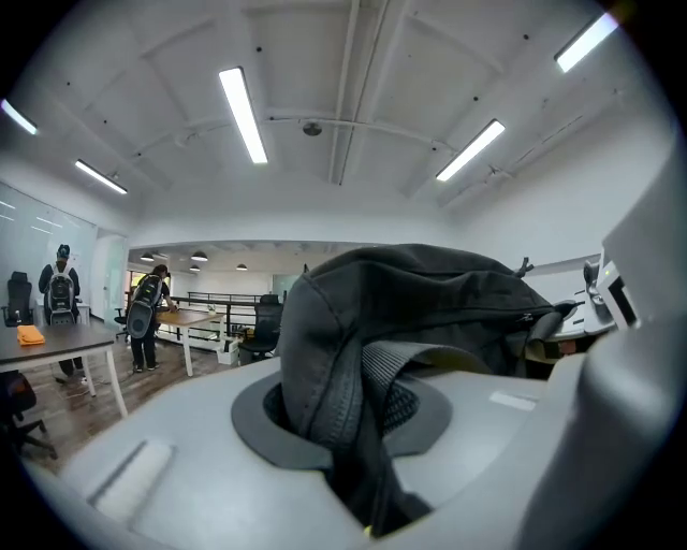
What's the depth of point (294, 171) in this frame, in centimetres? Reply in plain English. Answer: The distance from the camera to point (294, 171) is 304.0 centimetres.
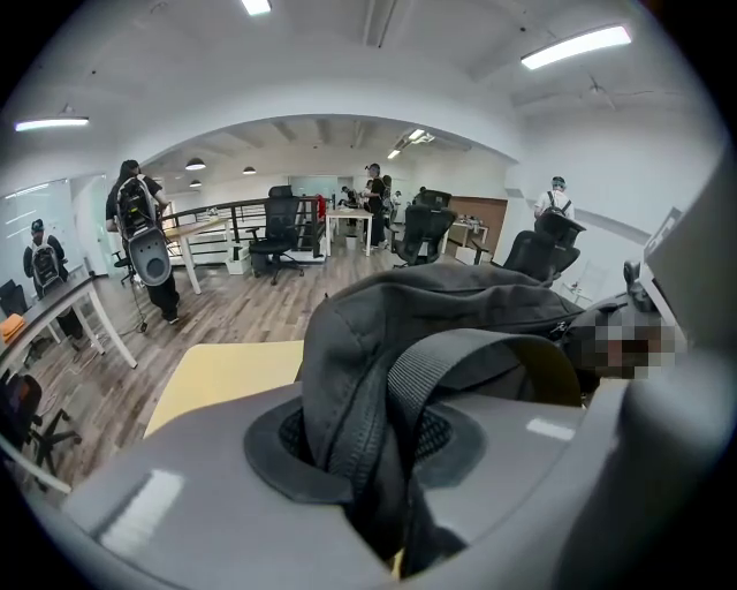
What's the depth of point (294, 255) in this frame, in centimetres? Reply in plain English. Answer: The distance from the camera to point (294, 255) is 268.5 centimetres.
